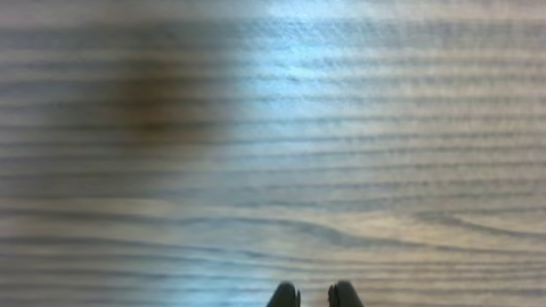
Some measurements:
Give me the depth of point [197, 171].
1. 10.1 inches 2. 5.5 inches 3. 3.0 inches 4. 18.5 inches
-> 2
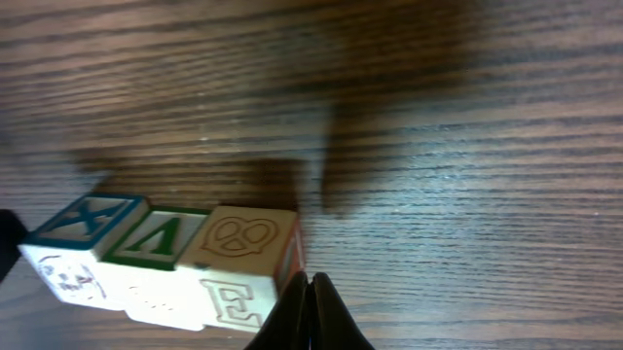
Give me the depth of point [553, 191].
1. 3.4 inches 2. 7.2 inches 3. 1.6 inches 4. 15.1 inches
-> 1
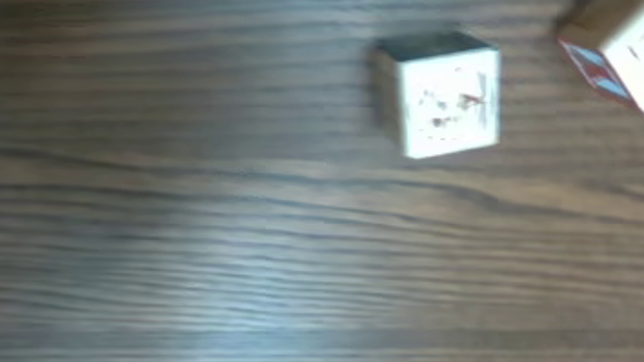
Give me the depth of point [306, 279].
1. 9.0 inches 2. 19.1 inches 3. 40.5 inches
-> 1
